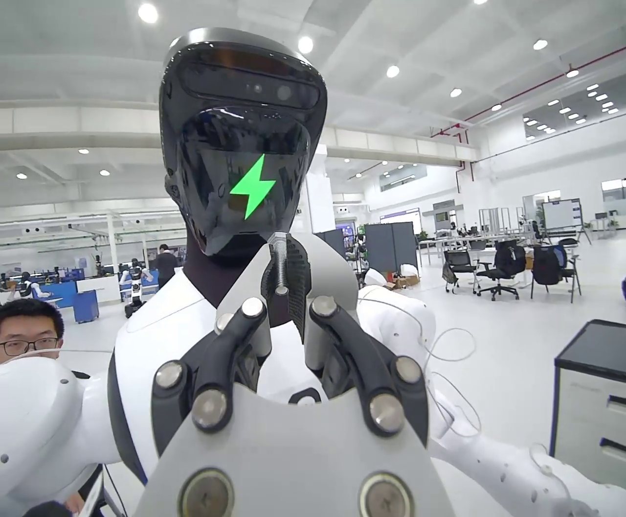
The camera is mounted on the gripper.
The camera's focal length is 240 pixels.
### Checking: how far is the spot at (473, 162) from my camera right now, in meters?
About 5.913m.

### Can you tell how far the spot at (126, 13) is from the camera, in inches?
Around 100.7in.

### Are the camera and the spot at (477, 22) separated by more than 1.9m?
yep

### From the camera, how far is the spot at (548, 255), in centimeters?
Maybe 236.1cm.

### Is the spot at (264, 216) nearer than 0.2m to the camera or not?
nope

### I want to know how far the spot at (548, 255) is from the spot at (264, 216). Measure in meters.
3.472m or so.

